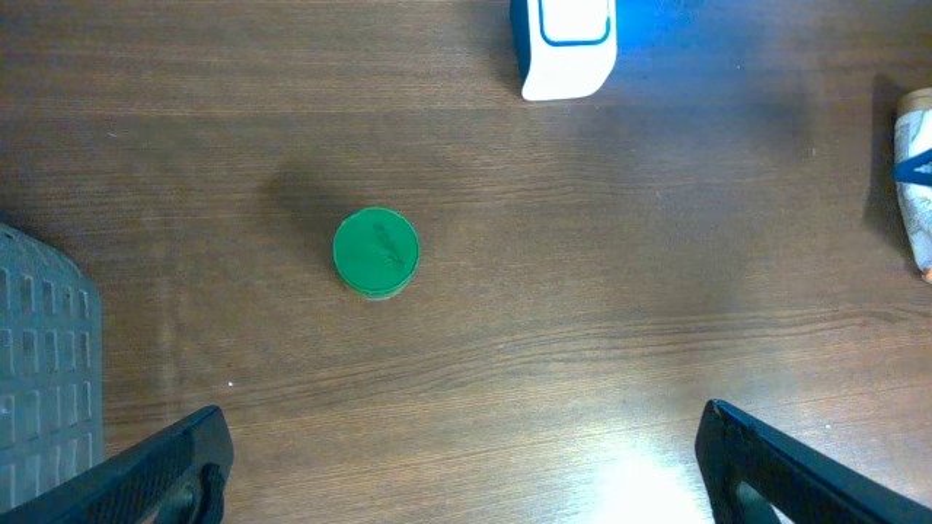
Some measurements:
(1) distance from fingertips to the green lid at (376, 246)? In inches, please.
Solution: 11.0in
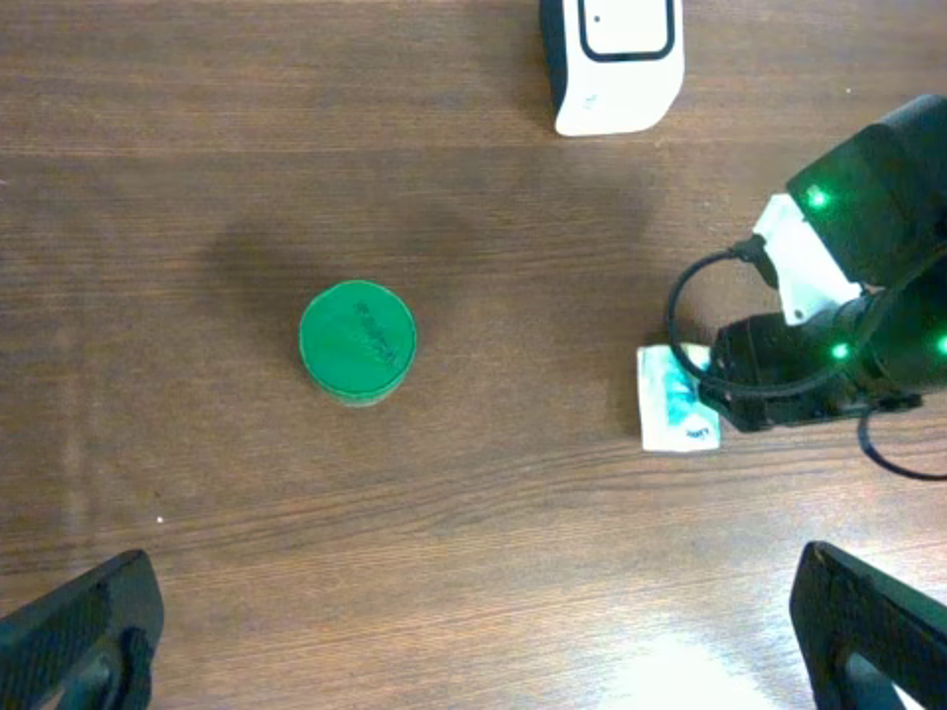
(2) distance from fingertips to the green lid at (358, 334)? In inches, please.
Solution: 11.0in
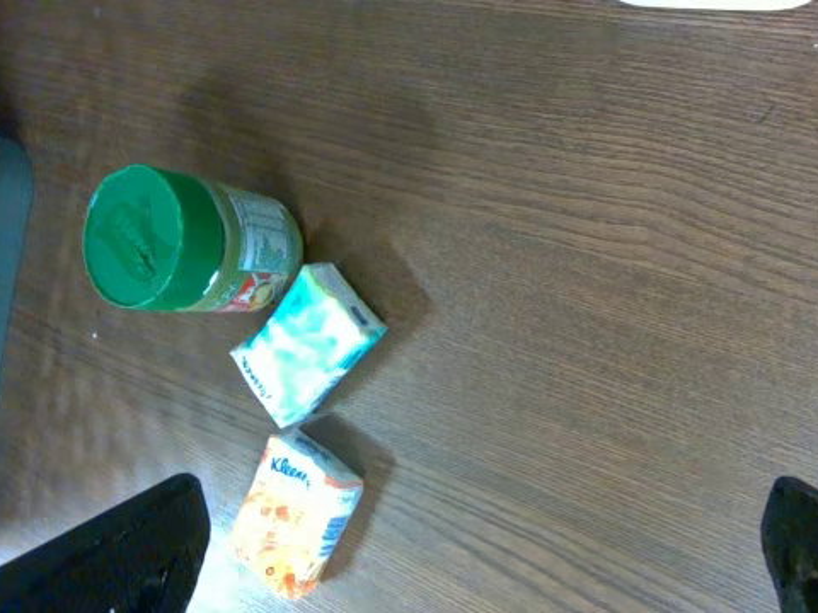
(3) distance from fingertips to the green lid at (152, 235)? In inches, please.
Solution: 8.6in
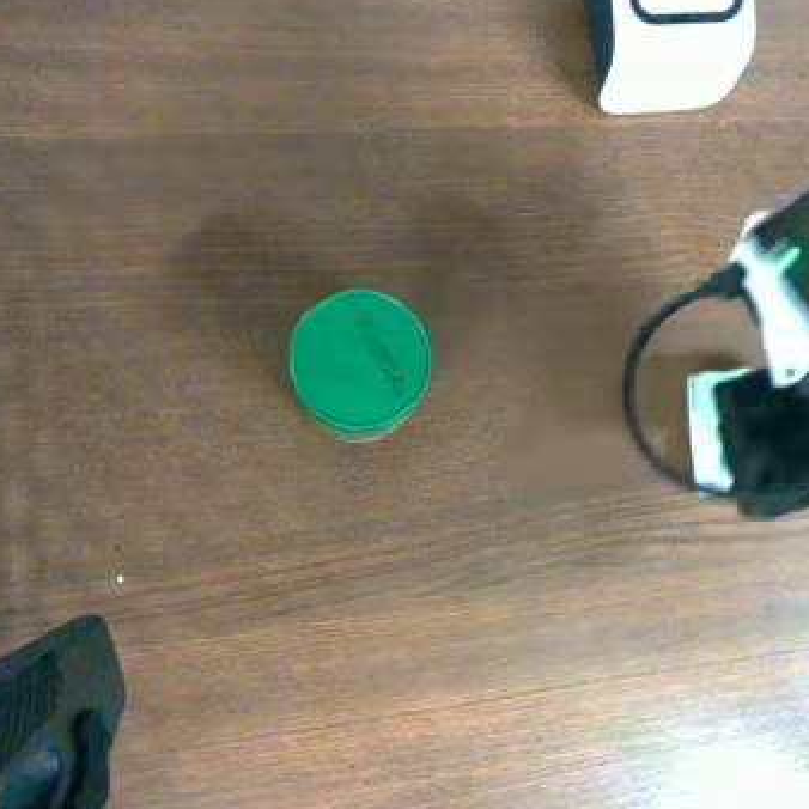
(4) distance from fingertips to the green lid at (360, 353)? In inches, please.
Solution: 11.0in
